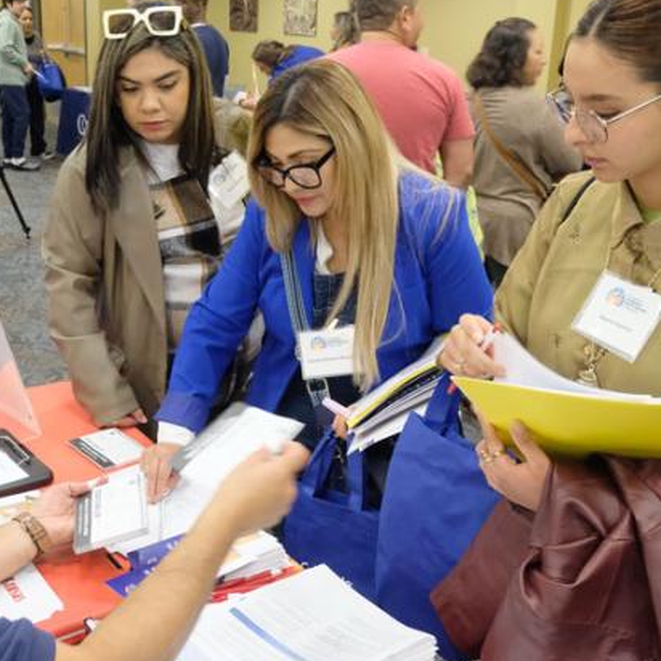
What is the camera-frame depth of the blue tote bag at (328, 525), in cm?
155.4
